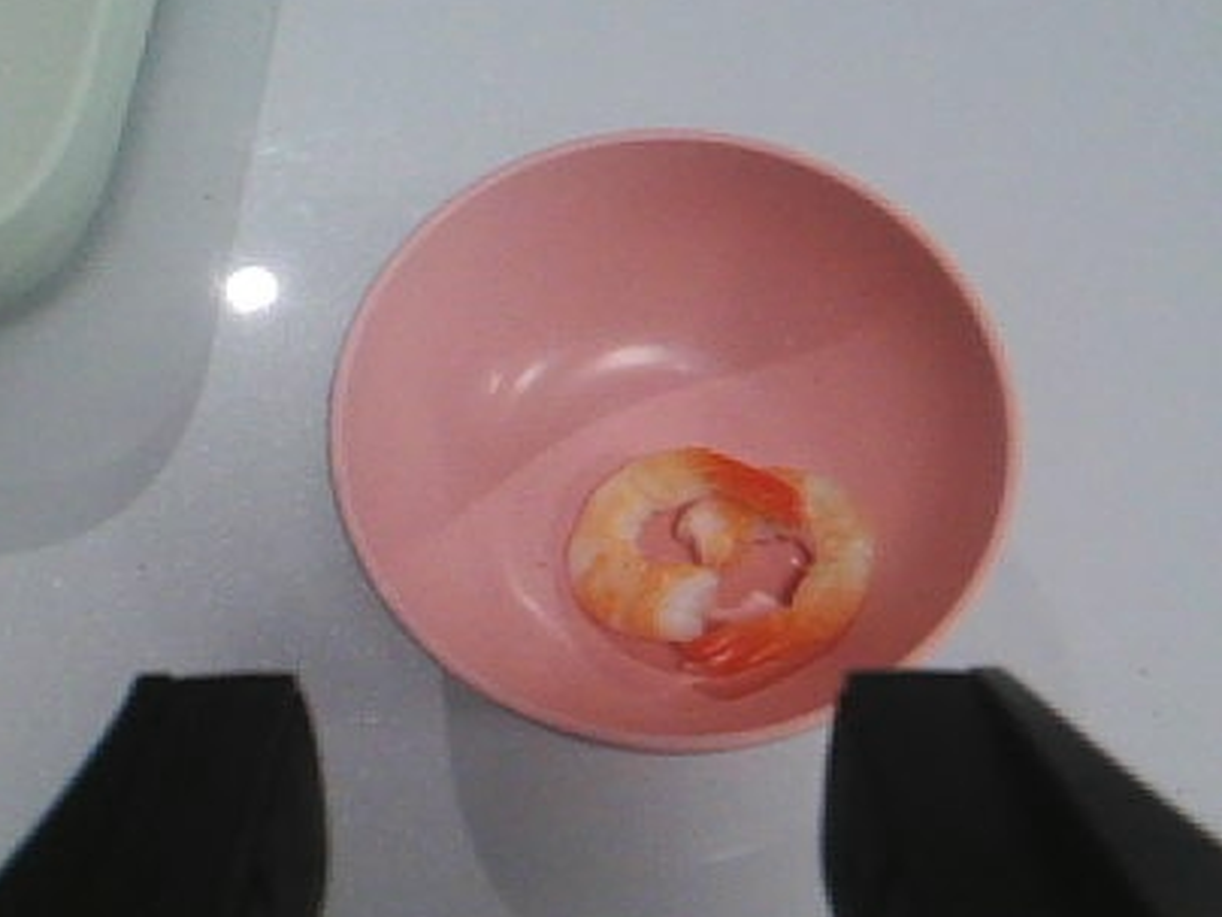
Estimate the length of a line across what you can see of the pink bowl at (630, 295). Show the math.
Physical span: about 13.3 cm
Edges: (400, 618), (942, 257)
Apparent span = sqrt((942 - 400)^2 + (618 - 257)^2) = 651 px
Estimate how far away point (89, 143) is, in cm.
33.9
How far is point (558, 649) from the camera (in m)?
0.32
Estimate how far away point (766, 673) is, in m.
0.31
